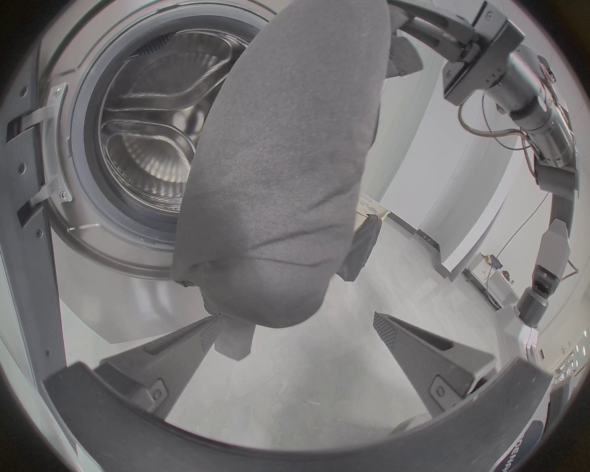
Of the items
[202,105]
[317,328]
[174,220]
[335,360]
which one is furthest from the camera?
[317,328]

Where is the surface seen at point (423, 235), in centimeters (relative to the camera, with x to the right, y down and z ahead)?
(198.8, -0.1, 204.4)

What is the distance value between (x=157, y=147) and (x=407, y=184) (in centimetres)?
251.3

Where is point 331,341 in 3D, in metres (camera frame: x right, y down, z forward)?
(0.128, 0.370, 0.487)

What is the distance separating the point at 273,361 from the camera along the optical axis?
38.1 cm

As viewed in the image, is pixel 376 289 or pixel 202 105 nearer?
pixel 202 105

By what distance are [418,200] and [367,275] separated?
1.743 meters

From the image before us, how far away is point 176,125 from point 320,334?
0.767m

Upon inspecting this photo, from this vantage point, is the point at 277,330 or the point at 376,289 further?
the point at 376,289

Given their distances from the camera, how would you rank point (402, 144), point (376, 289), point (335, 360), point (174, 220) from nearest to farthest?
1. point (174, 220)
2. point (335, 360)
3. point (376, 289)
4. point (402, 144)

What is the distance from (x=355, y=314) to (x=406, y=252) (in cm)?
115.0

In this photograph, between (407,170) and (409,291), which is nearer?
(409,291)

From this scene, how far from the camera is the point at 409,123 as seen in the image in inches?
53.85

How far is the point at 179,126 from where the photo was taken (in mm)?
303

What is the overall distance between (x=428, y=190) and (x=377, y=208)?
5.424 feet

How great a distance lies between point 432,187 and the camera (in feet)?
5.369

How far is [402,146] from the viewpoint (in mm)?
1582

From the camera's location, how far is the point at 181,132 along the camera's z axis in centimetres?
31.4

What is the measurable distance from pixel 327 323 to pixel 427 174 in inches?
89.28

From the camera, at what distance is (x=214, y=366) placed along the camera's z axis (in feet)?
1.035

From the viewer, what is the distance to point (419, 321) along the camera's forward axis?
68.1 cm

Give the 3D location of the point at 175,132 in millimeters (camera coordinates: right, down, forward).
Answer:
(-306, -265, 306)

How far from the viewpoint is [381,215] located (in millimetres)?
786
